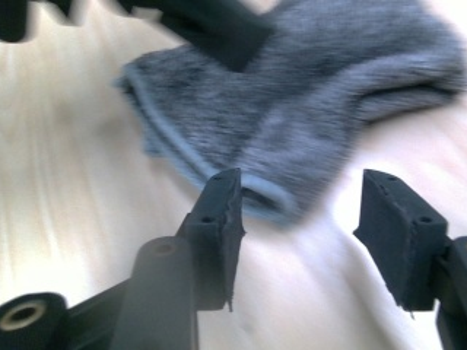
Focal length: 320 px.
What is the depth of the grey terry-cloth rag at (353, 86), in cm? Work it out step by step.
Physical span ≈ 14.2 cm
Edges: (169, 157), (460, 46)
Span in pixels = √((460 - 169)² + (157 - 46)²) = 311 px
Distance from the camera = focal length × physical span / span in pixels = 320 × 14.2 / 311 = 14.6 cm
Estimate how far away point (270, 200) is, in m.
0.129
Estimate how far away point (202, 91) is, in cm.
15.4
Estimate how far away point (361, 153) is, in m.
0.154
